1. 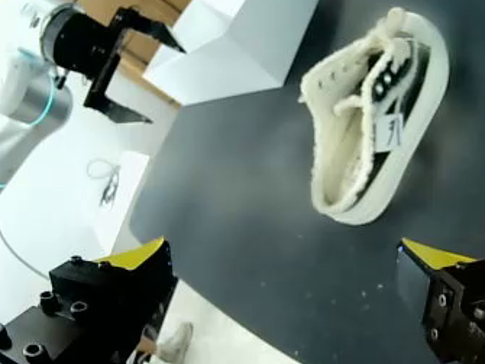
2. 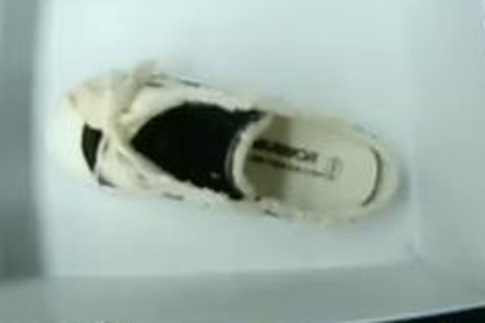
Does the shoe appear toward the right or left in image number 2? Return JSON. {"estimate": "left"}
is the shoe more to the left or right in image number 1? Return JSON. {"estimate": "right"}
